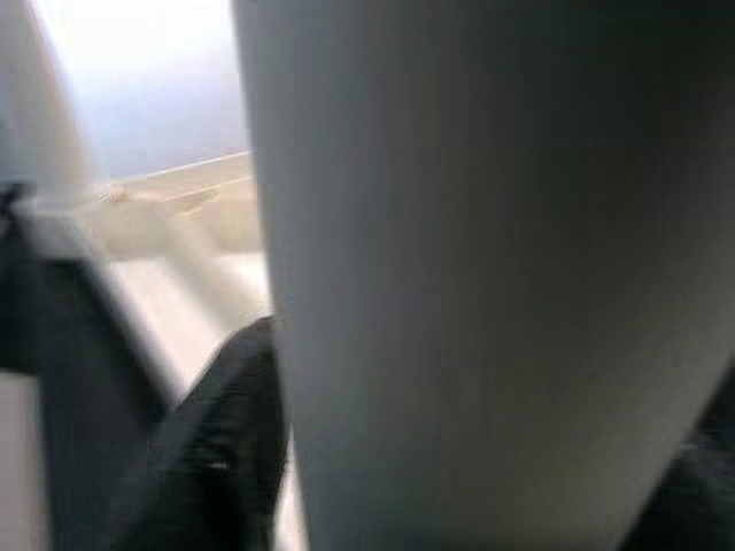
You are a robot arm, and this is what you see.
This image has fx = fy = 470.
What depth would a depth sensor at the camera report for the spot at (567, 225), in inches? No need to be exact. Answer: 2 inches
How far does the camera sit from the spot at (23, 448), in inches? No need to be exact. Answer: 8 inches
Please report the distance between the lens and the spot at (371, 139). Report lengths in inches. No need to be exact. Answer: 2 inches
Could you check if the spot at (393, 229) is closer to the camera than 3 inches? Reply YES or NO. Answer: YES
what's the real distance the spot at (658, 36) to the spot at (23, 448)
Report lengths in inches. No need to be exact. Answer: 10 inches
